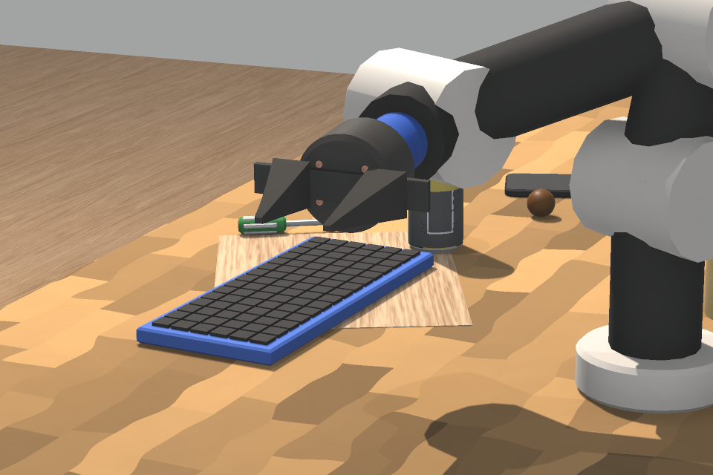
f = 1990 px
farther from camera (the ball seen at [541, 202] vs the keyboard seen at [285, 300]):
the ball
farther from viewpoint the point at [238, 310] vs the screwdriver seen at [271, 226]:
the screwdriver seen at [271, 226]
deeper object, the point at [607, 304] vs the point at [36, 253]:
the point at [36, 253]
the point at [562, 178] depth:
213cm
